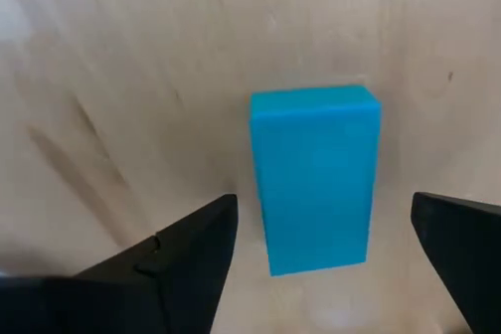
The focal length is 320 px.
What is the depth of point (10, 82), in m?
0.086
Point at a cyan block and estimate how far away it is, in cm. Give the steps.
Position in the image: (314, 179)
Opposite edges: (257, 185), (375, 175)
Span in the image = sqrt((375 - 257)^2 + (185 - 175)^2) = 118 px
True span ≈ 3.4 cm
Depth = focal length * true span / span in the image = 320 * 3.4 / 118 = 9.2 cm
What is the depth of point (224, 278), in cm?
9.2
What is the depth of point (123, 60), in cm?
8.6
